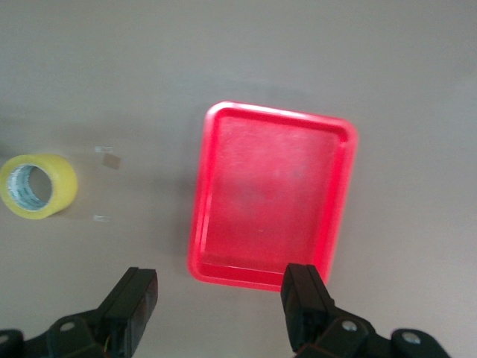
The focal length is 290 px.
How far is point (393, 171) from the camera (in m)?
0.536
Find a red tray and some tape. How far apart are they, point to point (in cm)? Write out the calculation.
Red tray: pixel (276, 165), depth ≈ 53.0 cm
Tape: pixel (19, 197), depth ≈ 49.8 cm
Difference across the image ≈ 45.5 cm
Depth difference = 53.0 - 49.8 = 3.2 cm
Distance = √(difference across the image² + depth difference²) = √(45.5² + 3.2²) = 45.6 cm
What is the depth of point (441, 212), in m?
0.550
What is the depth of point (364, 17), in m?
0.491
